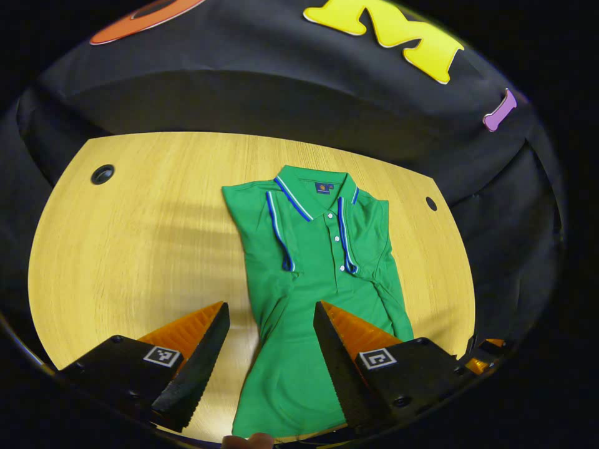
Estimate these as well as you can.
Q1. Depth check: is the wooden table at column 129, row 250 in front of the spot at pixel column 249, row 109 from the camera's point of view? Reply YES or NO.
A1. YES.

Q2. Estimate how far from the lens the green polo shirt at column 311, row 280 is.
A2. 271 millimeters.

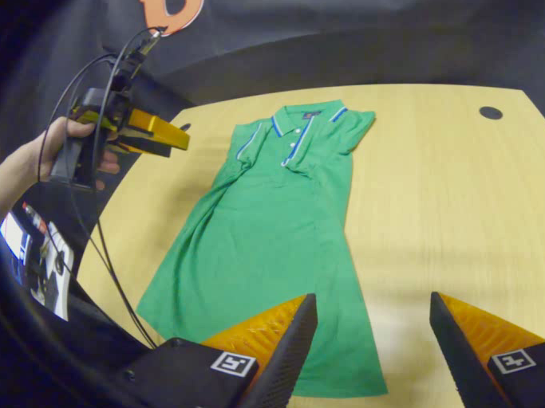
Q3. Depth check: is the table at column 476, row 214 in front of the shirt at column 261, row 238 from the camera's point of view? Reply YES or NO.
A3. YES.

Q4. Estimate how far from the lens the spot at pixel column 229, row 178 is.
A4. 468 millimeters.

